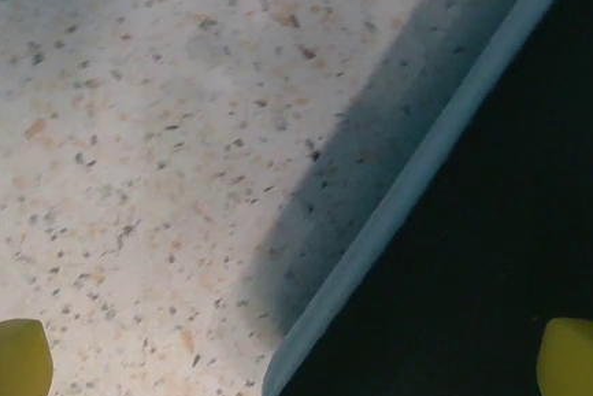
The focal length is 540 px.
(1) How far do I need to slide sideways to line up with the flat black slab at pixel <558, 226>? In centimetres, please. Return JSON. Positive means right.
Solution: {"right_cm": 6.7}
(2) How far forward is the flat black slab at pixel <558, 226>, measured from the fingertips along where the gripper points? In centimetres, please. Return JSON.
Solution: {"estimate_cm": 4.3}
